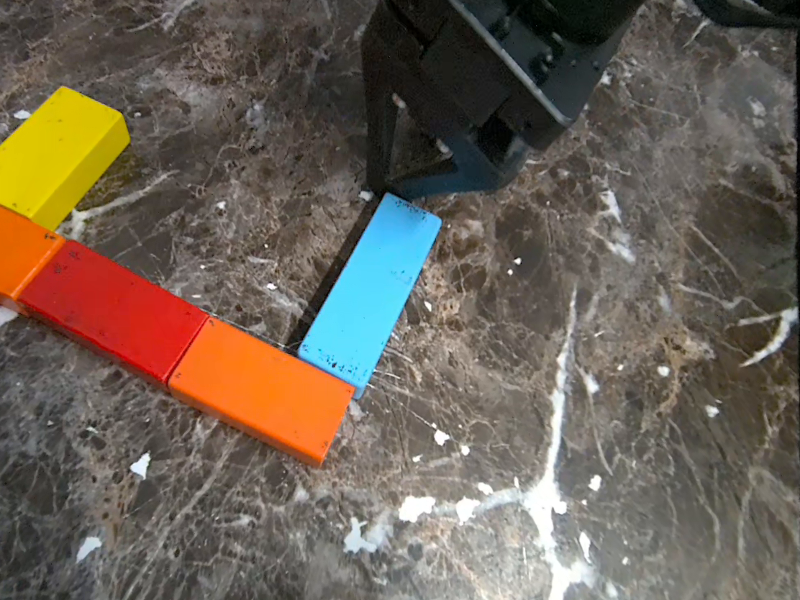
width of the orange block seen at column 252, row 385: 3.0 cm
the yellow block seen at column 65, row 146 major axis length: 5.8 cm
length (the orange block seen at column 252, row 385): 6.0 cm
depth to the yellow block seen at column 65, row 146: 19.7 cm
